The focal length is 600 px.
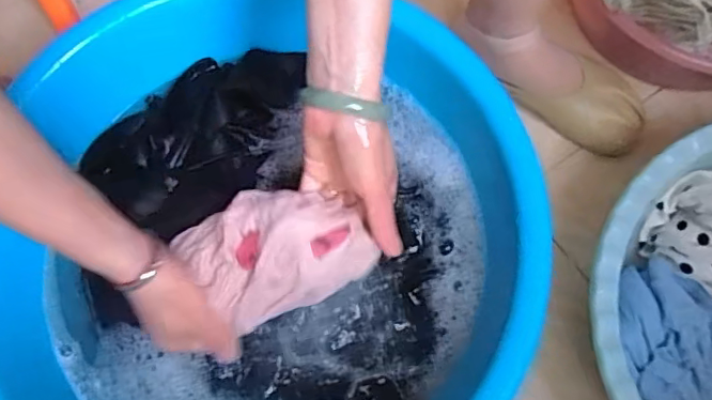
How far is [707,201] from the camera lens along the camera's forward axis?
551mm

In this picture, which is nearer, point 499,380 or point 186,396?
point 499,380

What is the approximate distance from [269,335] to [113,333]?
146mm

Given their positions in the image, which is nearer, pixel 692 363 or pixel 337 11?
pixel 337 11

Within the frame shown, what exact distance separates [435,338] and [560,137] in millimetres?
285

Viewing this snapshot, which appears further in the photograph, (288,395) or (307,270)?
(288,395)

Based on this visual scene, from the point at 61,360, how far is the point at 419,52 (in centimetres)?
45.0

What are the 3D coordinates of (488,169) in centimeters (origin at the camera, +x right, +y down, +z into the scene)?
(12.6, -2.9, 57.2)

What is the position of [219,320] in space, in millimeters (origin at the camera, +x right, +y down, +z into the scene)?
(-110, 97, 481)

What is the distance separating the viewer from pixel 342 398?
0.53 meters

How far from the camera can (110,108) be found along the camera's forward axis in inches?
23.85

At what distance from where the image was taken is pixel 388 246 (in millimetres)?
457

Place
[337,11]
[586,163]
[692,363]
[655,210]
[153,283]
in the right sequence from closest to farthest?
[337,11], [153,283], [692,363], [655,210], [586,163]

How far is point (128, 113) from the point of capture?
619 millimetres

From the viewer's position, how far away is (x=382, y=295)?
0.56m

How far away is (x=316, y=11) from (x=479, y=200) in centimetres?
25.7

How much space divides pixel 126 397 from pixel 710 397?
0.52 meters

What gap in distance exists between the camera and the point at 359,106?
0.41 metres

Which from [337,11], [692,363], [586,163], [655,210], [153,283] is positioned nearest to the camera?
[337,11]

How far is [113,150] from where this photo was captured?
607mm

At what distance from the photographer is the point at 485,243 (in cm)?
55.6

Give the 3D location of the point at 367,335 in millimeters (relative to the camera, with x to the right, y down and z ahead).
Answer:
(10, 124, 546)

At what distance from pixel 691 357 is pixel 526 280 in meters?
0.19
